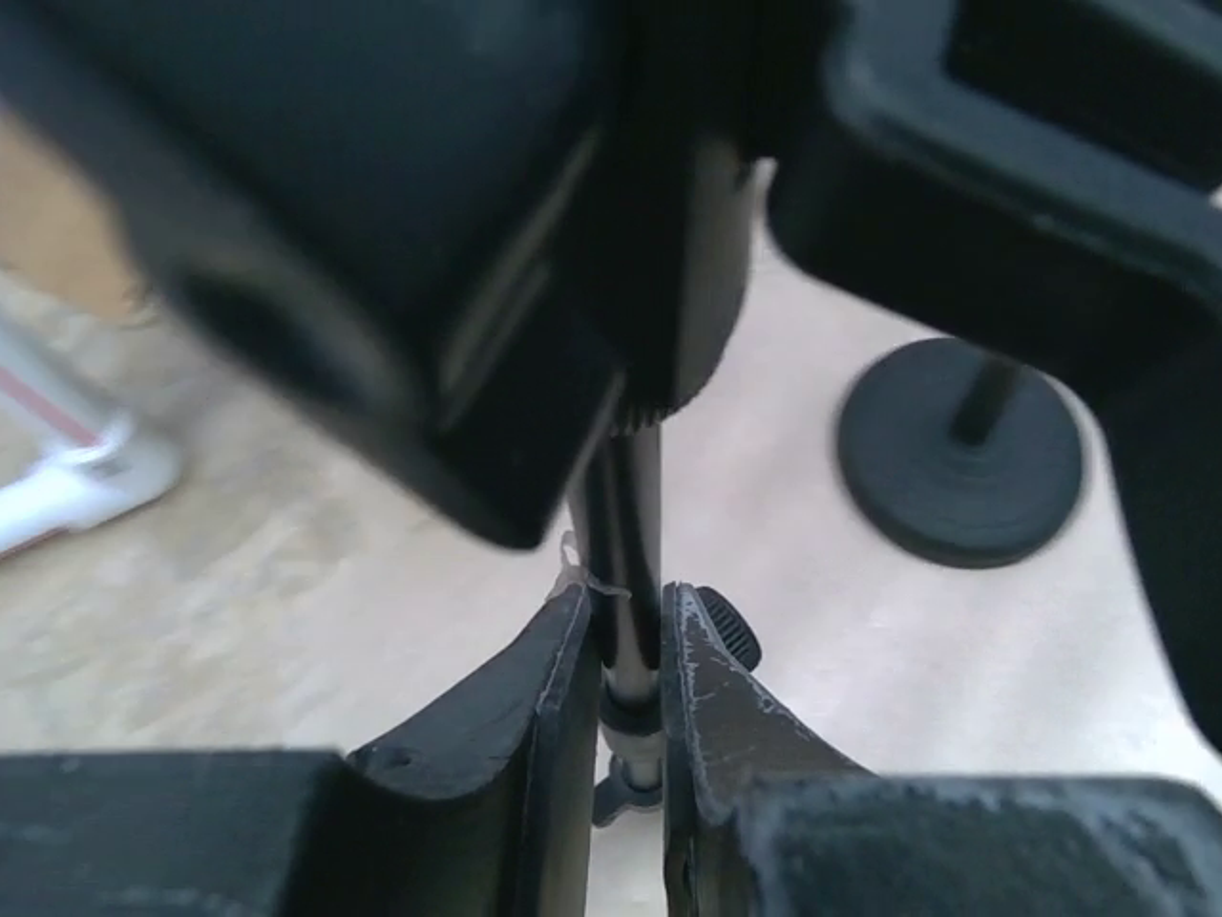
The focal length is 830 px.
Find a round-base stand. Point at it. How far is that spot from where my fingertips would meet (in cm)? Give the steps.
Where the fingertips would meet: pixel (634, 599), depth ≈ 14.8 cm
Round-base stand: pixel (959, 434), depth ≈ 35.2 cm
Ahead = object depth − fingertip depth = 35.2 − 14.8 = 20.4 cm
Right of the fingertips ≈ 12.9 cm
Down from the fingertips ≈ -3.6 cm
Total distance = √(ahead² + right² + down²) = √(20.4² + 12.9² + (-3.6)²) = 24.4 cm
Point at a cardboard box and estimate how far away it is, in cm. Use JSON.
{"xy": [8, 201], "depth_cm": 27.0}
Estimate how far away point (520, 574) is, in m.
0.34
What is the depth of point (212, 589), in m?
0.34
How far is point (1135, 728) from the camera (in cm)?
31.3
